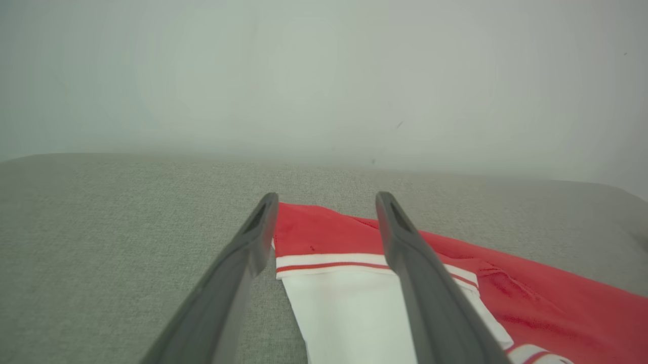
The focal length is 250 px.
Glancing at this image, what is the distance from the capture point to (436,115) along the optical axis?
46.0 cm

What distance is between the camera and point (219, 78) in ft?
1.290

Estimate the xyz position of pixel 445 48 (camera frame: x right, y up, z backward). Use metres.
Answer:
(0.192, 0.229, -0.383)

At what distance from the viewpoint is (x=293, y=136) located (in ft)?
1.547

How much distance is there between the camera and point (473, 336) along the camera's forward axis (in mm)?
53

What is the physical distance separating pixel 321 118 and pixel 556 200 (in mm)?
411

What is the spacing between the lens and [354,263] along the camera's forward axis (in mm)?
216

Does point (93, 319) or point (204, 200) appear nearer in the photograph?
point (93, 319)

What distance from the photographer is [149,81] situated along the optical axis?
388mm

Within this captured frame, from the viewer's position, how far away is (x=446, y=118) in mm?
464

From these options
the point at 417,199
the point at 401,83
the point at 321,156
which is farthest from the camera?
the point at 321,156

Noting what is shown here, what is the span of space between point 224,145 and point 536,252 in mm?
510

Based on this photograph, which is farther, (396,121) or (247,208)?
(396,121)

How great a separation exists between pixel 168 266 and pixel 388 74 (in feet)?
1.328

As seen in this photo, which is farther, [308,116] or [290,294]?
[308,116]

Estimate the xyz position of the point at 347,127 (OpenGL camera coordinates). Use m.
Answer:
(0.043, 0.123, -0.467)

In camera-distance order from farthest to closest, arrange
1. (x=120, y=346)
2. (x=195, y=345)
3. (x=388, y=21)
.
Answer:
1. (x=388, y=21)
2. (x=120, y=346)
3. (x=195, y=345)

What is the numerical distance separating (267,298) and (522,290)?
0.224 meters

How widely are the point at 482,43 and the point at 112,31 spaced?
56.4cm

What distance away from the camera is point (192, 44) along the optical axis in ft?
1.176

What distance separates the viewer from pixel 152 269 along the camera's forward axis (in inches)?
7.60

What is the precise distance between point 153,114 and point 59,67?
0.147 m

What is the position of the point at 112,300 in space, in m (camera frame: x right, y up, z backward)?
(-0.156, -0.080, -0.172)
